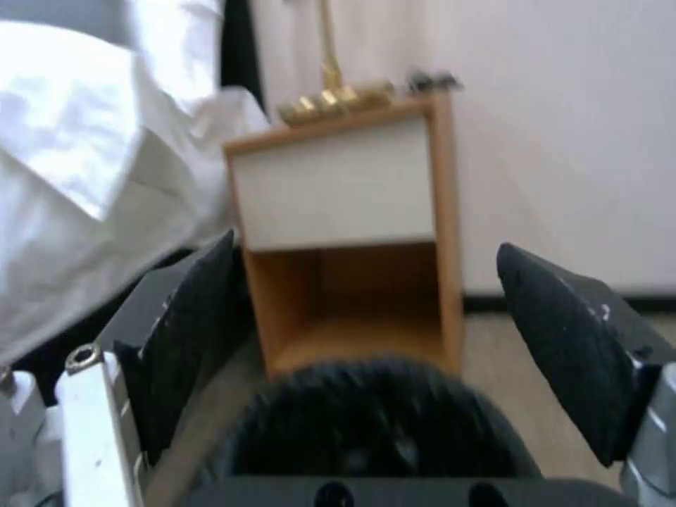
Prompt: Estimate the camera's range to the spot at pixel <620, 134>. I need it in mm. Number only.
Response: 684

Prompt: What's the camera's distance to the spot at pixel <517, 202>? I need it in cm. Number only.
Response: 79.2

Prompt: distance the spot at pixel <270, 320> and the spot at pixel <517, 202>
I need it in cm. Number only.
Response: 60.1

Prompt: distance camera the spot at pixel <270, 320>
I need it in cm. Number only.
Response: 75.6

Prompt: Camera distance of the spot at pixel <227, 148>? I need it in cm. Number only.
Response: 63.7

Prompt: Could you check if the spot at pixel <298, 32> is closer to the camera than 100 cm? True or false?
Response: True.

